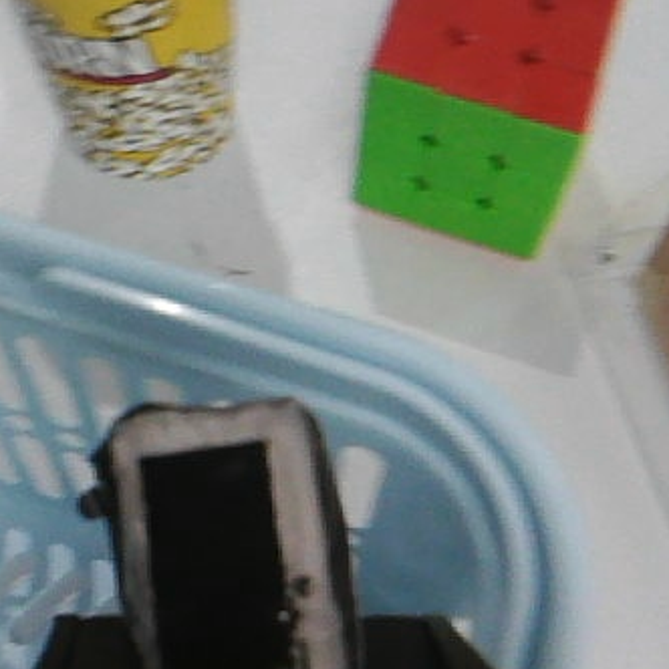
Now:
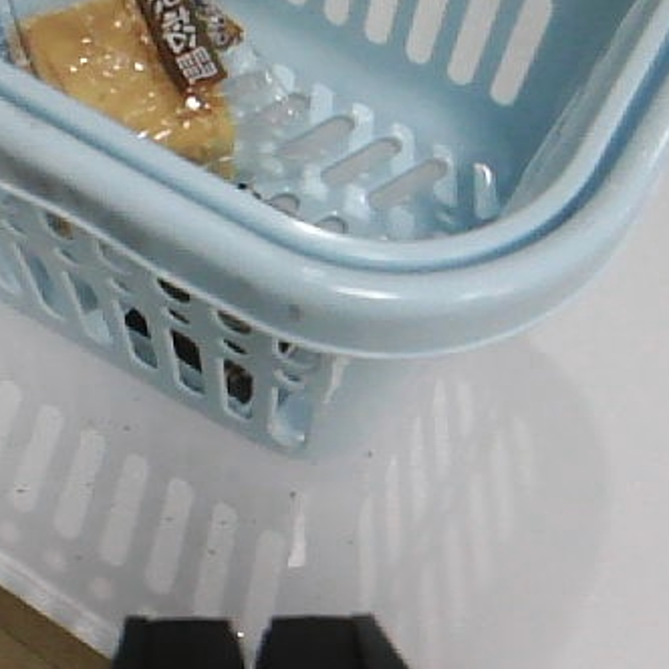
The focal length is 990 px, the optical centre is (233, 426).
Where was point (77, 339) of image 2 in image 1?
out of view
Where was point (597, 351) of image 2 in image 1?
out of view
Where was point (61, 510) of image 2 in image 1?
out of view
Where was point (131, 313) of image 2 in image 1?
out of view
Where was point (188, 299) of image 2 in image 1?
out of view
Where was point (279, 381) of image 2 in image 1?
out of view
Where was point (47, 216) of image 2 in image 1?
out of view
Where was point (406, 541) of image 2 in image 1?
out of view
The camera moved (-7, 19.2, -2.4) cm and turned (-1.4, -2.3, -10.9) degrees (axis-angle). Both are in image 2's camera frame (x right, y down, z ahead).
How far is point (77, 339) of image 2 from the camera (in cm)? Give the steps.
Match in image 1: out of view, so can't triangulate
Depth ≈ 38.0 cm
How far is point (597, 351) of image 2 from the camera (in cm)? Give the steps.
Match in image 1: out of view, so can't triangulate
Depth ≈ 39.1 cm
